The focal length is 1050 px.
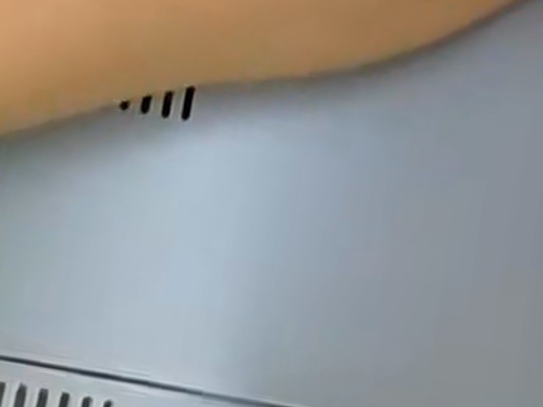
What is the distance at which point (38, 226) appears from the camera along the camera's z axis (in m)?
0.345

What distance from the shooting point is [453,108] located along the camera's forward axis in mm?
362

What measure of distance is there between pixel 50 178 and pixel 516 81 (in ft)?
0.528

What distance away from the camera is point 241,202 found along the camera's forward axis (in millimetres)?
360

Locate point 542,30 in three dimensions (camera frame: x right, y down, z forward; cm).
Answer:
(9.2, -5.9, 36.7)

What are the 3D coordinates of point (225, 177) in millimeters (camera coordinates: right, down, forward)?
(-16, -9, 359)

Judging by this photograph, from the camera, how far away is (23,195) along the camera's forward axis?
1.123ft

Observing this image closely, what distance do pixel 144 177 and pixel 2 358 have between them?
0.251ft

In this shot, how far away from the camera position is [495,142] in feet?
1.189

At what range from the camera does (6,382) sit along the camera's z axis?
0.323m

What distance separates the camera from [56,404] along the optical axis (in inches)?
12.70

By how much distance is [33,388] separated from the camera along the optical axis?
0.323 metres

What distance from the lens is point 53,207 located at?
346 millimetres

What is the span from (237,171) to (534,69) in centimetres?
10.7

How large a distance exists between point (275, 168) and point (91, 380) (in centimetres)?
9.6

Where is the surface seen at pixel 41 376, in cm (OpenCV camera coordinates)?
(-7.3, 5.4, 32.5)
